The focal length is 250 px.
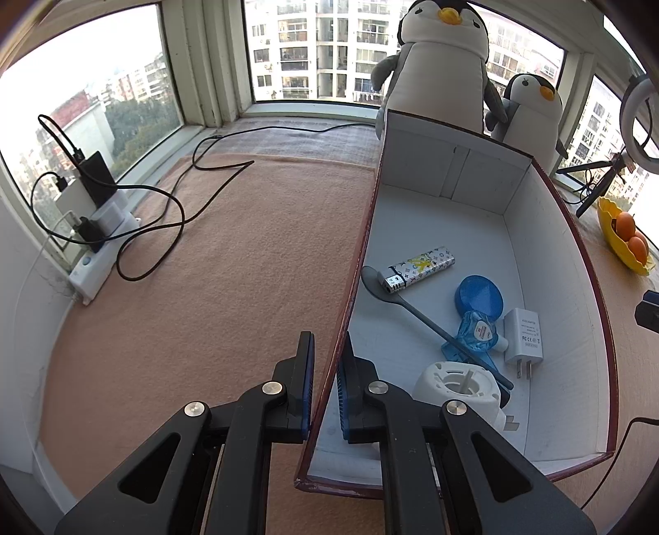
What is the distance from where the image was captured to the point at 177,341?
0.619 ft

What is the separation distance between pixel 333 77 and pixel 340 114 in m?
0.09

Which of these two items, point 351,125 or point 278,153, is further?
point 351,125

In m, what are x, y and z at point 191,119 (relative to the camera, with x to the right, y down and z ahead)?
(-0.279, -0.322, 0.403)

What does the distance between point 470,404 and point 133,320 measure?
285 mm

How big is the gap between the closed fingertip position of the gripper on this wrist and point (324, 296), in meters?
0.09

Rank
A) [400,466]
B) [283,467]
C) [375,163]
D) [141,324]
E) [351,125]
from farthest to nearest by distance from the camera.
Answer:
[351,125] > [375,163] > [141,324] > [283,467] > [400,466]

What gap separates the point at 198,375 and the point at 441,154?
1.083 feet

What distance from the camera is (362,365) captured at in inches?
3.59

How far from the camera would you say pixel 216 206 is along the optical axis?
285mm

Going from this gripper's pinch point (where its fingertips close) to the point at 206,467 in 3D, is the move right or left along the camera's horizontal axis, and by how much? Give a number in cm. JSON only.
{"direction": "left", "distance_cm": 3.5}

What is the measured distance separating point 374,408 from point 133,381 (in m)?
0.21

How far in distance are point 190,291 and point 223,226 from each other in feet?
0.28

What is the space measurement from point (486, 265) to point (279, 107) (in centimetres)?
48.1

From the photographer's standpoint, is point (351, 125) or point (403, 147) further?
point (351, 125)

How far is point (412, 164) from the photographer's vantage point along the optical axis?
272 mm

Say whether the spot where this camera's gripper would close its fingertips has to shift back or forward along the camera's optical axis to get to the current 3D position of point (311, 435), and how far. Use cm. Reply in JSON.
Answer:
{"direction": "back", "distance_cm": 5.9}

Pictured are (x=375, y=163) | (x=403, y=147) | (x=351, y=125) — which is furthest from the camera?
(x=351, y=125)

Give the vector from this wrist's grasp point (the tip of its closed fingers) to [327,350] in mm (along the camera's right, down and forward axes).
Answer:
(2, 25, 59)

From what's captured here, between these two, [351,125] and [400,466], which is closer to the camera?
[400,466]

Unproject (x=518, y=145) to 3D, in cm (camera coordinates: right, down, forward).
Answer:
(31.5, -21.0, 28.3)

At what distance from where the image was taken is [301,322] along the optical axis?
202 millimetres

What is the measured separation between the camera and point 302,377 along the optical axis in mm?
85

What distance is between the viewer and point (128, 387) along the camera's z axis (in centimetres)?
15.9

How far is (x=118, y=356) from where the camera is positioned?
0.17 metres

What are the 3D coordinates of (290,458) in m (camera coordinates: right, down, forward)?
(-0.024, 0.129, 0.142)

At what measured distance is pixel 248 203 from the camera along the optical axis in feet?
0.94
